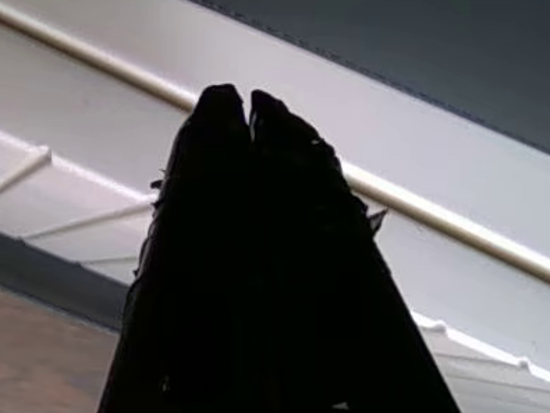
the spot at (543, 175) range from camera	18.9 centimeters
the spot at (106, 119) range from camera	15.8 centimeters
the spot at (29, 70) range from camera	15.1 centimeters
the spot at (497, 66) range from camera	14.9 centimeters
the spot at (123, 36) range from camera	15.5 centimeters
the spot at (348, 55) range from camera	16.1 centimeters
